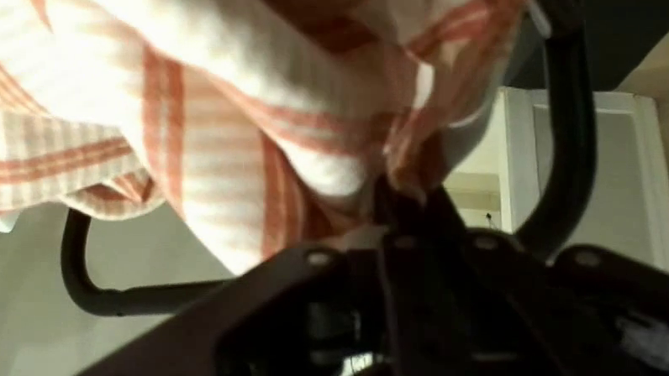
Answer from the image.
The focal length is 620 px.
<question>Depth of the spot at pixel 334,305 from the viewer?</question>
<answer>12 cm.</answer>
<question>Along the viewing direction, how far away is the spot at pixel 41,55?</question>
<answer>15 cm.</answer>
<question>At what distance from the camera does the spot at pixel 71,155 appear?</question>
<answer>20 cm.</answer>
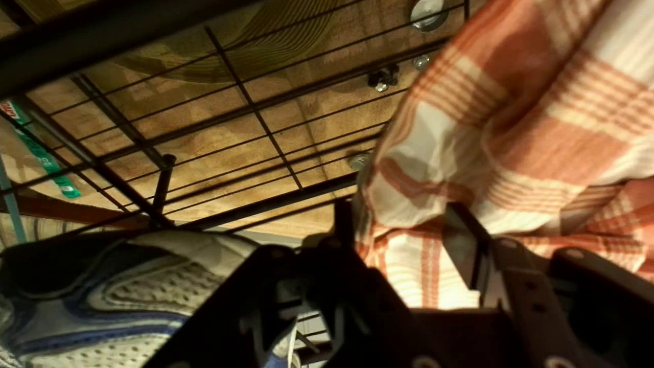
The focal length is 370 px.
<question>Depth of the spot at pixel 101,123 from the viewer?</question>
<answer>47 cm.</answer>
<question>Along the viewing direction, how far away is the spot at pixel 547,250?</question>
<answer>17 cm.</answer>
<question>At what distance from the camera does the spot at pixel 245,152 appear?</question>
<answer>54 cm.</answer>
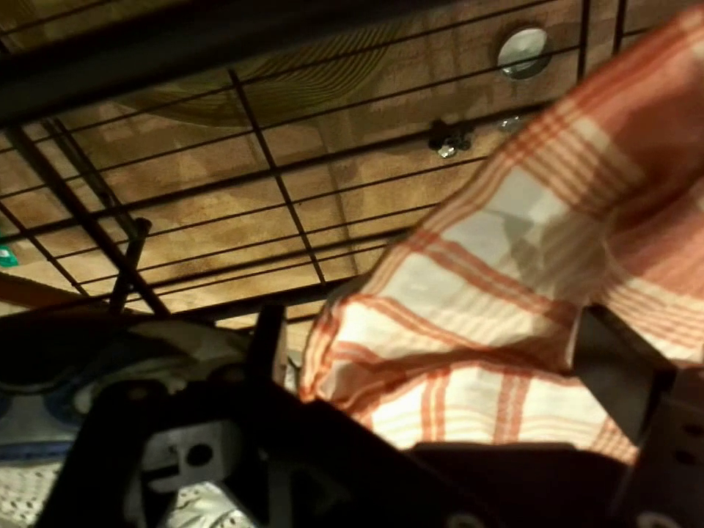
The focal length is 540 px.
<question>Depth of the spot at pixel 318,151 from the viewer?</question>
<answer>49 cm.</answer>
<question>Along the viewing direction, how far away is the spot at pixel 346,339?</question>
<answer>18 cm.</answer>
<question>At what distance from the camera does the spot at pixel 112,51 appear?</question>
<answer>11 cm.</answer>
